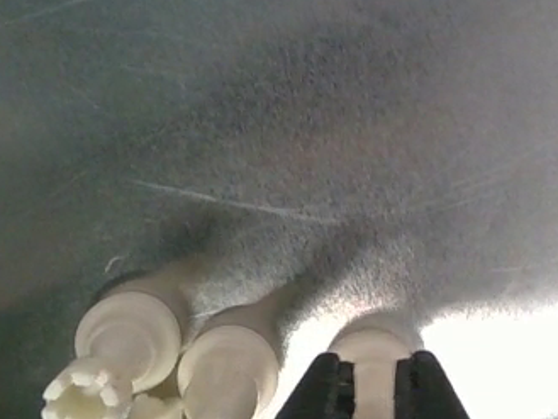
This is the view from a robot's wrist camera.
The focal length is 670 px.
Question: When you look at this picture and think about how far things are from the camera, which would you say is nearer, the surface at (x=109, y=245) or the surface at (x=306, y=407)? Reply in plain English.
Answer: Between the surface at (x=109, y=245) and the surface at (x=306, y=407), the one that comes first in depth is the surface at (x=306, y=407).

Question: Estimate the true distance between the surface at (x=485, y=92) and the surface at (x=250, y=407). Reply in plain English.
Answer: Going straight from the surface at (x=485, y=92) to the surface at (x=250, y=407) covers 0.067 meters.

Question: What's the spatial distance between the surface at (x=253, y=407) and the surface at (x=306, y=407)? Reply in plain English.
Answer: The Euclidean distance from the surface at (x=253, y=407) to the surface at (x=306, y=407) measures 0.043 meters.

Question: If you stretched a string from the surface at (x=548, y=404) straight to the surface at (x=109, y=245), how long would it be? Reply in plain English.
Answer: The direct distance between the surface at (x=548, y=404) and the surface at (x=109, y=245) works out to 0.087 meters.

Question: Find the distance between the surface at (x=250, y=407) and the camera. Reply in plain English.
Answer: The surface at (x=250, y=407) appears at a camera distance of 0.115 meters.

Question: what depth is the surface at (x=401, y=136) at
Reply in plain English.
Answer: Along the camera's viewing axis, the surface at (x=401, y=136) is 0.116 meters out.

